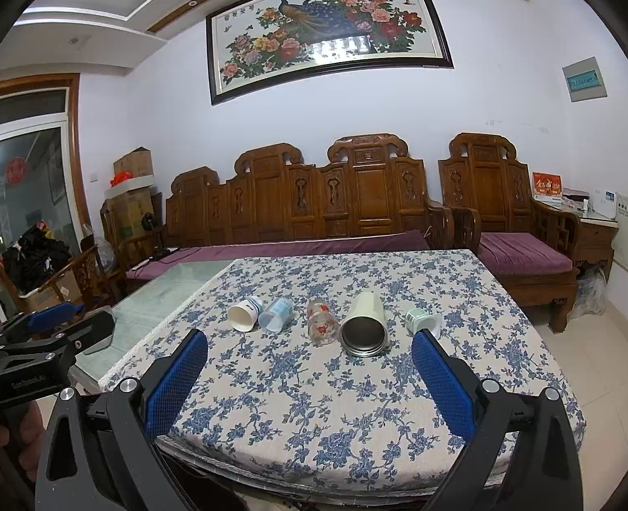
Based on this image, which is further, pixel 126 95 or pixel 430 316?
pixel 126 95

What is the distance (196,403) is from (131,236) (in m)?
1.924

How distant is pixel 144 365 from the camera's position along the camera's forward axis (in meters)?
0.457

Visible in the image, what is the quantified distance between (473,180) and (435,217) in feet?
1.845

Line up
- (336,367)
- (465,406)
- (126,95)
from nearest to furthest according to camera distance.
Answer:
(465,406)
(336,367)
(126,95)

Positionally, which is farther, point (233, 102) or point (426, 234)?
point (233, 102)

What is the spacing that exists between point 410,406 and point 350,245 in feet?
3.744

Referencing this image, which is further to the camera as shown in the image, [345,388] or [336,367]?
[336,367]

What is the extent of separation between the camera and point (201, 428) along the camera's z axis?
0.310 meters

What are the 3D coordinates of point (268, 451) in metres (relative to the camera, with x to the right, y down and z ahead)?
(-0.063, 0.276, 0.275)

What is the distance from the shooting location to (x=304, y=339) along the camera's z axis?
527 millimetres

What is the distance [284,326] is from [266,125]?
1553 millimetres

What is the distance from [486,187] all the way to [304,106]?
1.327 metres

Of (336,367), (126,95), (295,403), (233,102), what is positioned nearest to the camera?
(295,403)

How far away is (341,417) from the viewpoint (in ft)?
1.066

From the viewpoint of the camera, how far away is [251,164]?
5.661 feet

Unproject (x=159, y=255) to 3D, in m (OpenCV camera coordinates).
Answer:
(-1.217, -0.008, 1.735)

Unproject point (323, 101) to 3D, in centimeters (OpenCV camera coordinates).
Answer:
(6.8, -104.5, 148.9)

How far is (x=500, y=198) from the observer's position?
4.239 feet

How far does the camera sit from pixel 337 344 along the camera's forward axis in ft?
1.634

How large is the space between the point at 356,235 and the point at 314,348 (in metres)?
1.173

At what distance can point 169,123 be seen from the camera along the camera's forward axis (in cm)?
179.7

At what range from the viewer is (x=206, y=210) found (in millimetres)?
1879
